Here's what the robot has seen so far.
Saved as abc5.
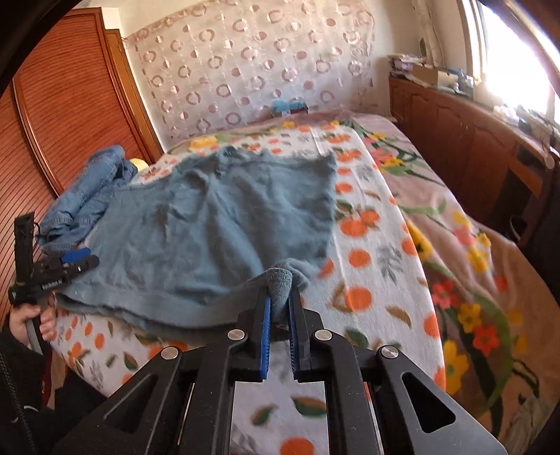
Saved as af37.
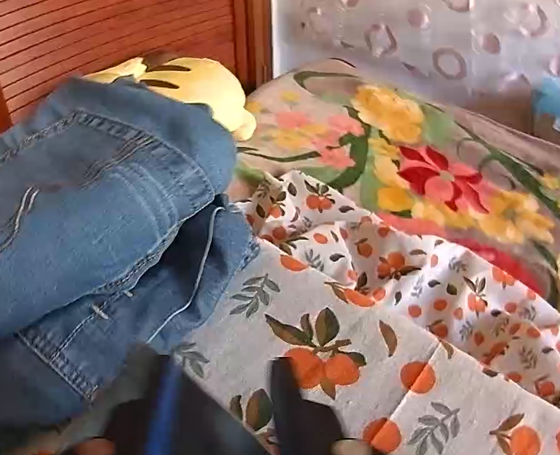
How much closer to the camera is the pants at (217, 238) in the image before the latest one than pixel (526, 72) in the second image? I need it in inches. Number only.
50.2
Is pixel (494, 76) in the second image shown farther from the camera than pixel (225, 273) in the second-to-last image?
Yes
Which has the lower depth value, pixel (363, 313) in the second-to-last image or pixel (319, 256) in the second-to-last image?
pixel (363, 313) in the second-to-last image
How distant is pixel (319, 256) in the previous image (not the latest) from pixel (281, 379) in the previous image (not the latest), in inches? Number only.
3.9
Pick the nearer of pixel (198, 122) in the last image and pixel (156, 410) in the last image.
pixel (156, 410) in the last image
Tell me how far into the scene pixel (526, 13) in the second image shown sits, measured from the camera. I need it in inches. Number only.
53.1
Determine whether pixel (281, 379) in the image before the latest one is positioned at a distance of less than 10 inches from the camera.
Yes
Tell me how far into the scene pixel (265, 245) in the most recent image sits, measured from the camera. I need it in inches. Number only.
11.8
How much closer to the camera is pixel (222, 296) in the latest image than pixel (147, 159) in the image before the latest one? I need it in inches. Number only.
38.2
